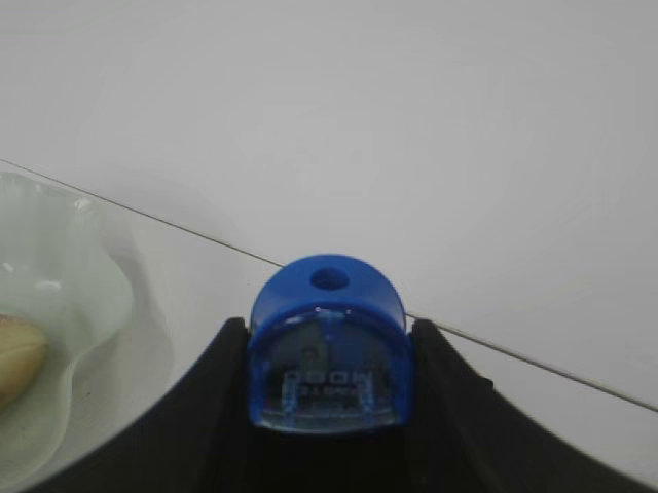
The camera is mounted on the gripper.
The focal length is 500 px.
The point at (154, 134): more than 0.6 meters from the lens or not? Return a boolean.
False
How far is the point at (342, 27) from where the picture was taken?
Roughly 50.8 centimeters
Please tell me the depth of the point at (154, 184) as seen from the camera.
Roughly 38.1 centimeters
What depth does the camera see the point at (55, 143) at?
Roughly 41.4 centimeters
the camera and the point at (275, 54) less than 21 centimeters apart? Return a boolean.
False
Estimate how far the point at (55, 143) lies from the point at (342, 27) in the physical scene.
Roughly 28.7 centimeters
